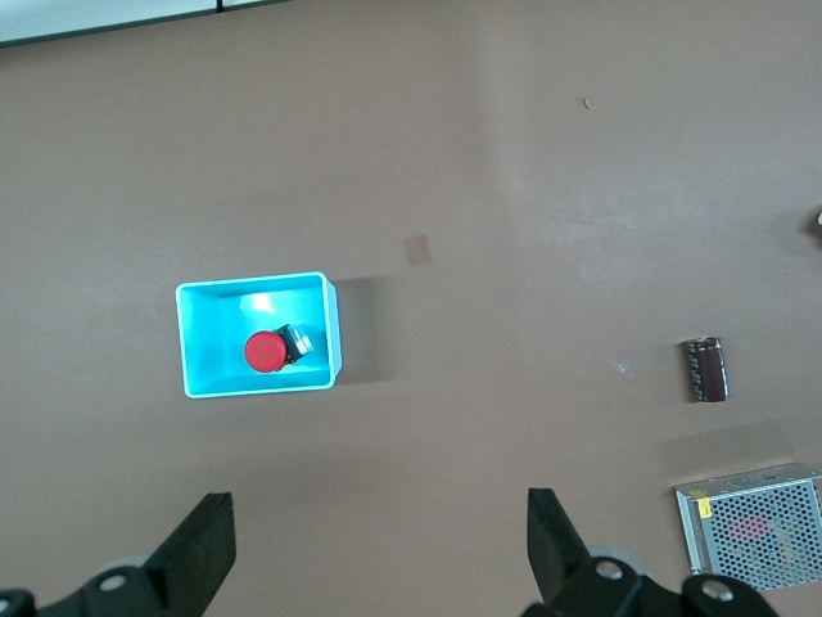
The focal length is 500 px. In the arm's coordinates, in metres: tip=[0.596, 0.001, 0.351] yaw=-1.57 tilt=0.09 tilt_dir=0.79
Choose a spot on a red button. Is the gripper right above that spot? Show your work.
Red button: at (263, 350)
Going straight down, the gripper lands at: (429, 365)
Offset right in the picture ≈ -0.146 m
Offset up in the picture ≈ 0.026 m
Picture right, in the arm's axes = (cos(yaw), sin(yaw)) = (cos(-1.57), sin(-1.57)) = (0.001, -1.000)
Picture up, in the arm's axes = (-sin(yaw), cos(yaw)) = (1.000, 0.001)
Move = offset right × picture right + offset up × picture up = -0.146 × (0.001, -1.000) + 0.026 × (1.000, 0.001) = (0.026, 0.146) m
Target = tip + move = (0.596, 0.001) + (0.026, 0.146) = (0.622, 0.147) m
Distance to move = √(0.026² + 0.146²) = 0.148 m
Lined up (within 0.02 m)? 0.148 ≥ 0.02, so no
